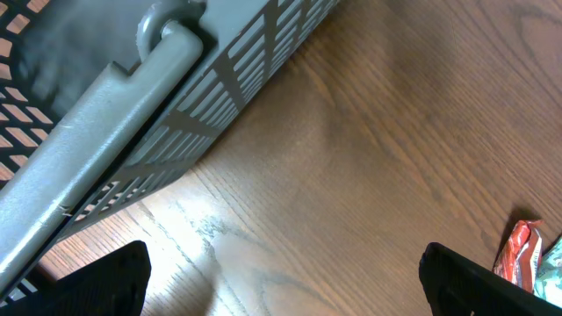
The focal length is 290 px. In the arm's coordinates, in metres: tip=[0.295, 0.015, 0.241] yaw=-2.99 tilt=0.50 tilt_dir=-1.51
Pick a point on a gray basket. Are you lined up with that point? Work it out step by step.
Gray basket: at (118, 149)
Spot straight below the gripper: (271, 195)
Error right in the picture ≈ -0.062 m
Error up in the picture ≈ 0.037 m
Picture right, in the arm's axes = (cos(yaw), sin(yaw)) = (cos(-2.99), sin(-2.99)) = (-0.989, -0.151)
Picture up, in the arm's axes = (-sin(yaw), cos(yaw)) = (0.151, -0.989)
Move = error right * picture right + error up * picture up = -0.062 * (-0.989, -0.151) + 0.037 * (0.151, -0.989) = (0.067, -0.027) m
Goal = tip + move = (0.295, 0.015) + (0.067, -0.027) = (0.362, -0.012) m
Distance to move = sqrt(0.067^2 + (-0.027)^2) = 0.072 m
Lined up (within 0.02 m)? 0.072 >= 0.02, so no
